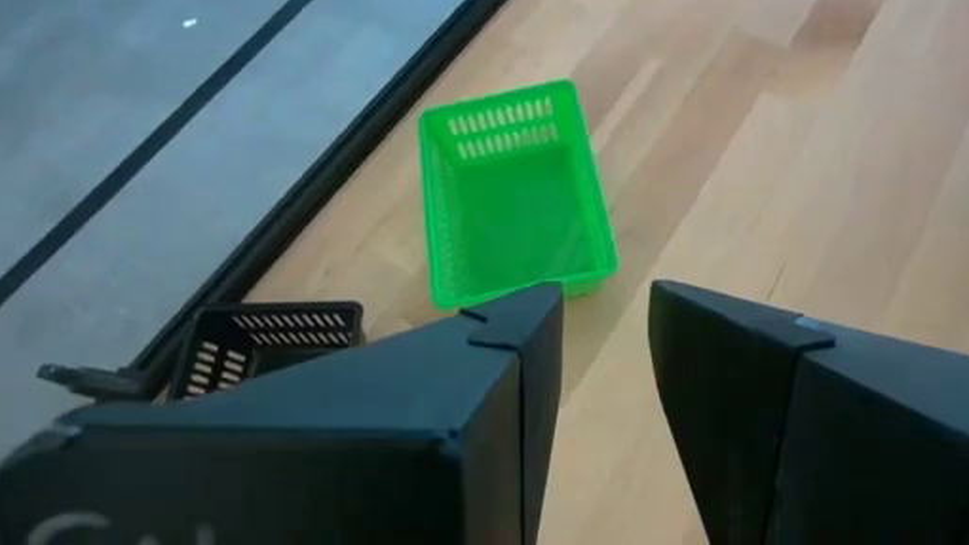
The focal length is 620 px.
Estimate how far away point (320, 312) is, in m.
0.376
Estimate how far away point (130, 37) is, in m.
1.900
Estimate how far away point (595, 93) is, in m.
0.490
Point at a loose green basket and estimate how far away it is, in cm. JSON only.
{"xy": [508, 202], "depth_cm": 44.6}
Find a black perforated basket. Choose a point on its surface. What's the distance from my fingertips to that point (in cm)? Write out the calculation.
Where the fingertips would meet: pixel (607, 316), depth ≈ 11.0 cm
Black perforated basket: pixel (270, 346), depth ≈ 40.1 cm
Ahead = object depth − fingertip depth = 40.1 − 11.0 = 29.1 cm
Right of the fingertips ≈ -19.3 cm
Down from the fingertips ≈ 7.1 cm
Straight-line distance = √(ahead² + right² + down²) = √(29.1² + (-19.3)² + 7.1²) = 35.6 cm
